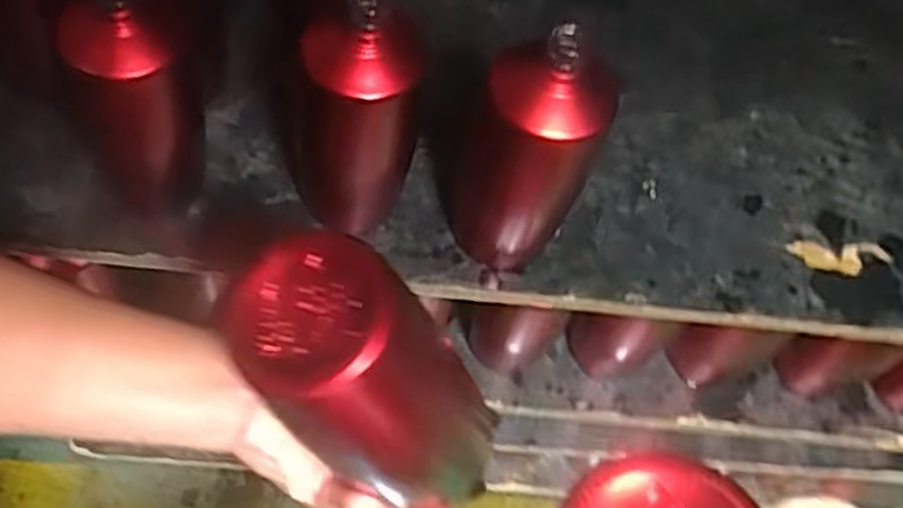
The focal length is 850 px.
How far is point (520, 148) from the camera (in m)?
0.533
